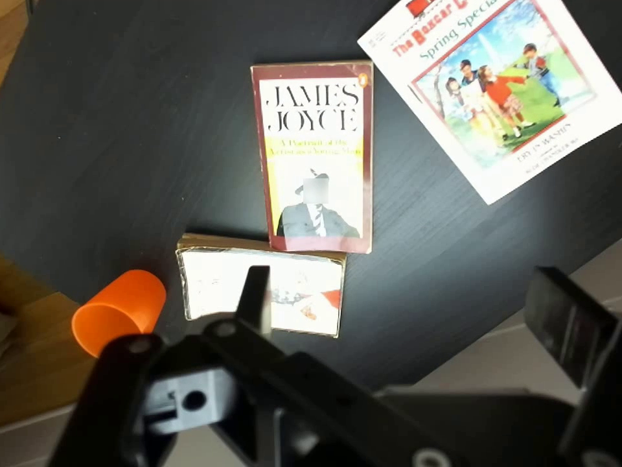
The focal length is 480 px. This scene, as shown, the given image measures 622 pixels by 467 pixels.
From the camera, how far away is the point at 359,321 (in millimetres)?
541

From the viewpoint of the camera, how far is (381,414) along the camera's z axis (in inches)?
3.09

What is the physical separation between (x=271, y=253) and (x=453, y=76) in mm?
242

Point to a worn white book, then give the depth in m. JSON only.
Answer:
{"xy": [312, 318], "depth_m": 0.528}

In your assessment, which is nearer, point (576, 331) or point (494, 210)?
point (576, 331)

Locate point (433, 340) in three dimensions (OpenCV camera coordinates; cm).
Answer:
(13.9, 12.2, 54.1)

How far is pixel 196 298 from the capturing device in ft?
1.735

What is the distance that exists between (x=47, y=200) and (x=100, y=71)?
16.3 cm

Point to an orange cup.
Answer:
(120, 309)

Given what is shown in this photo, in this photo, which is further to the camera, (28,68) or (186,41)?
(28,68)

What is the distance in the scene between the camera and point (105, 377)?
3.78 inches

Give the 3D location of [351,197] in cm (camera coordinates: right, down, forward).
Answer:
(4.0, -3.5, 46.8)

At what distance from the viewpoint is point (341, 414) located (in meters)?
0.081

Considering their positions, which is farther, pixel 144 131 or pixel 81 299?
pixel 81 299

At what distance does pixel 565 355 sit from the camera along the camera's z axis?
137mm

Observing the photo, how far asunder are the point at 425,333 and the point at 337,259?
0.141 meters

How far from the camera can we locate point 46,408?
1379 mm

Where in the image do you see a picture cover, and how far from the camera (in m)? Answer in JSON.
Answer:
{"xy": [499, 91], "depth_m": 0.401}

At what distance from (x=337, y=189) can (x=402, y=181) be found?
6.4 cm

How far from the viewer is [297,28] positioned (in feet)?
1.333
